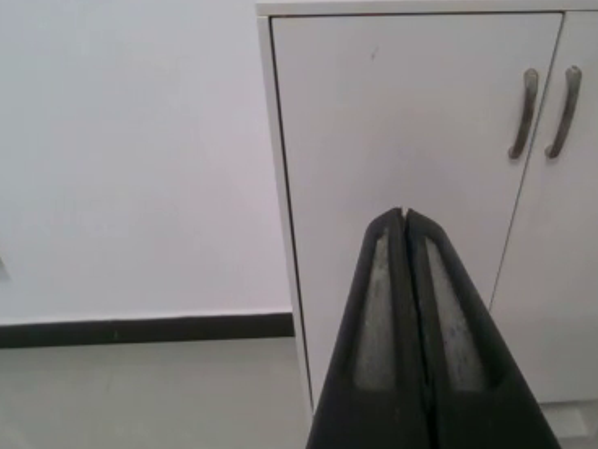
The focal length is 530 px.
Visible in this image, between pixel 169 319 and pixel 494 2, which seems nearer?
pixel 494 2

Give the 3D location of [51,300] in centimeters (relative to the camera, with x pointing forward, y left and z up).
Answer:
(103.6, 45.5, -14.2)

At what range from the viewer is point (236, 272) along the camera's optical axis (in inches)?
38.98

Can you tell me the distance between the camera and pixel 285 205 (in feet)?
1.728

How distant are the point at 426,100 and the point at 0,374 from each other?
100.5cm

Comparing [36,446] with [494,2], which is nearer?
[494,2]

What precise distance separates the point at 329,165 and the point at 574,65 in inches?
9.18

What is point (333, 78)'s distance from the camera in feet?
1.473

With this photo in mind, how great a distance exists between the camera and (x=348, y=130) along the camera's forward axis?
48.2 centimetres

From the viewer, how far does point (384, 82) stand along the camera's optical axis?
45.2cm

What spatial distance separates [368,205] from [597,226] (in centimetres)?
26.3

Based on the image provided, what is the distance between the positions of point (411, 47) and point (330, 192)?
15.7cm

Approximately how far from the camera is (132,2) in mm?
694

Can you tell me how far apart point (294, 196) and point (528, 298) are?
0.337m

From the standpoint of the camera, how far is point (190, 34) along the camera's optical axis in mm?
714

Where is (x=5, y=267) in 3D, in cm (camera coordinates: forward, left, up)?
(98.5, 50.6, -7.7)

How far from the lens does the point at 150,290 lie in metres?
1.020

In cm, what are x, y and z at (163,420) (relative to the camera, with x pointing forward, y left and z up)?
(98.6, 24.5, -35.7)

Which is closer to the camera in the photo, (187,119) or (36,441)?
(187,119)

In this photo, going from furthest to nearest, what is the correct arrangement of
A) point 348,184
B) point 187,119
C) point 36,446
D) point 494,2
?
1. point 36,446
2. point 187,119
3. point 348,184
4. point 494,2

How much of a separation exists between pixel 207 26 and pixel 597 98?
0.475 m

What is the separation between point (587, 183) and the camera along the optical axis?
523 millimetres

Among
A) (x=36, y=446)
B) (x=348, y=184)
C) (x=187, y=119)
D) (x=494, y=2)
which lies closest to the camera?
(x=494, y=2)
